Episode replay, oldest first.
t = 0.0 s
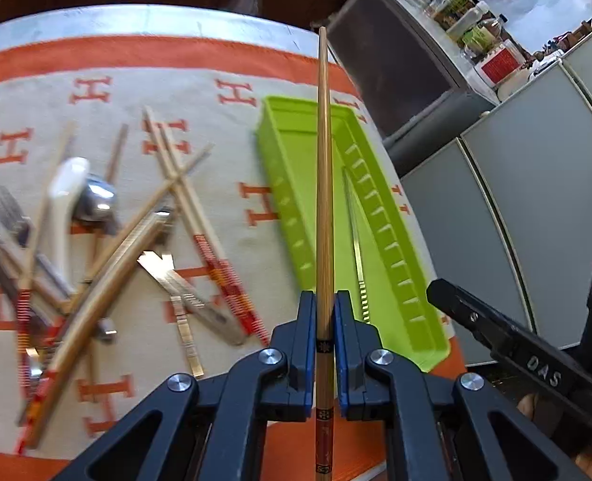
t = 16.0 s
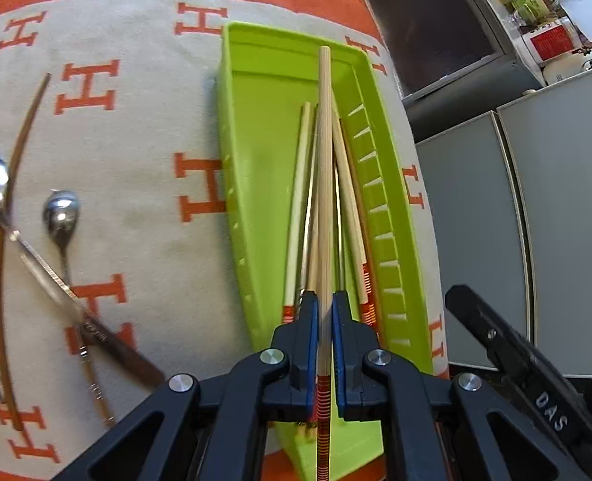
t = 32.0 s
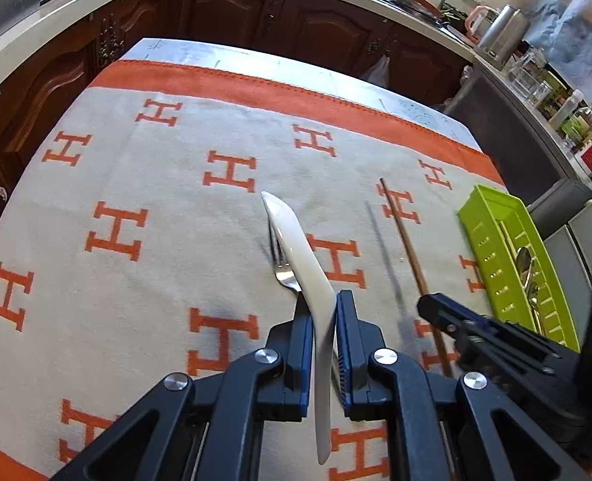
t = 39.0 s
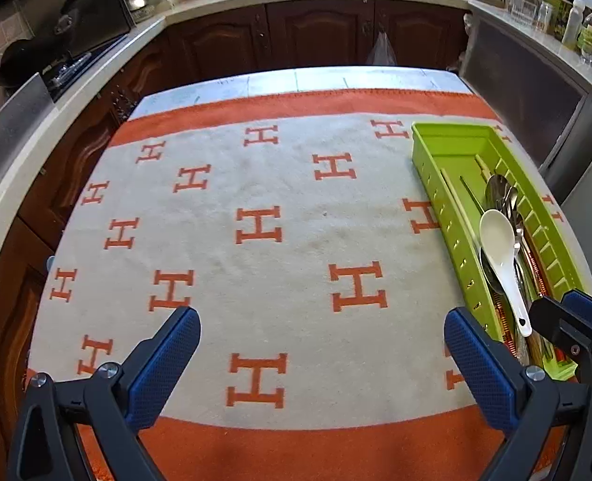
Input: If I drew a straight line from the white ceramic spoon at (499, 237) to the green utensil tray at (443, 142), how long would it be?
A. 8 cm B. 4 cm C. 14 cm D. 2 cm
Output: C. 14 cm
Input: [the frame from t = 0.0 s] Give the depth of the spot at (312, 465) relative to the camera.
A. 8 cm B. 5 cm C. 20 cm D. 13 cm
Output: C. 20 cm
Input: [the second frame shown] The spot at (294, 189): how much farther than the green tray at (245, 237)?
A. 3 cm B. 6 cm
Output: B. 6 cm
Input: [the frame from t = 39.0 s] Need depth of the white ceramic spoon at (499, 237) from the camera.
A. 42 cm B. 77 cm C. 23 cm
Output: C. 23 cm
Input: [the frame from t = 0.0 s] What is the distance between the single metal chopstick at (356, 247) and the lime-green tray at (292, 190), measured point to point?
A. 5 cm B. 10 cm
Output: B. 10 cm
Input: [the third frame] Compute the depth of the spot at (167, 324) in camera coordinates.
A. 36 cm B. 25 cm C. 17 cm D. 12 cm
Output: C. 17 cm
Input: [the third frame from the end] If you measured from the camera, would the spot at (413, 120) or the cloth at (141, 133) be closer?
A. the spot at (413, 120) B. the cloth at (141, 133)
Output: B. the cloth at (141, 133)
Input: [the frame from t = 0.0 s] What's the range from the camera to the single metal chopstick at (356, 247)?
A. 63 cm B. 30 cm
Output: B. 30 cm
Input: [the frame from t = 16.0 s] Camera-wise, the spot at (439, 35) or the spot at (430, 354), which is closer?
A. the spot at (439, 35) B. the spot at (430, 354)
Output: B. the spot at (430, 354)
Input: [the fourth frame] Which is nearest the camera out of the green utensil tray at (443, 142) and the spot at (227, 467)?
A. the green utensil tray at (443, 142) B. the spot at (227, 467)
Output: B. the spot at (227, 467)
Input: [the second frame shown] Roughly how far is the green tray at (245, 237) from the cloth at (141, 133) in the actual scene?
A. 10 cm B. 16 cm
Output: A. 10 cm
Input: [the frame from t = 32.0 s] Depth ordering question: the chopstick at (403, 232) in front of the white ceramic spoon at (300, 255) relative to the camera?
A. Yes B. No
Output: B. No
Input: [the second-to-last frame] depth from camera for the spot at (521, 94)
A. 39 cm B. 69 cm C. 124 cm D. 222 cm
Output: B. 69 cm
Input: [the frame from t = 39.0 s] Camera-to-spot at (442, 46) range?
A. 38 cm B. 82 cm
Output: B. 82 cm
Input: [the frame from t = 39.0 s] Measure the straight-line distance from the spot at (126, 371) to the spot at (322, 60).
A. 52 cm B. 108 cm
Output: B. 108 cm
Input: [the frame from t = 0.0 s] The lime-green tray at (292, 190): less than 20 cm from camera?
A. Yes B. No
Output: B. No
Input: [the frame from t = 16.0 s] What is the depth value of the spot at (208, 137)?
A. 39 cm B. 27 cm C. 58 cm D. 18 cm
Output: D. 18 cm
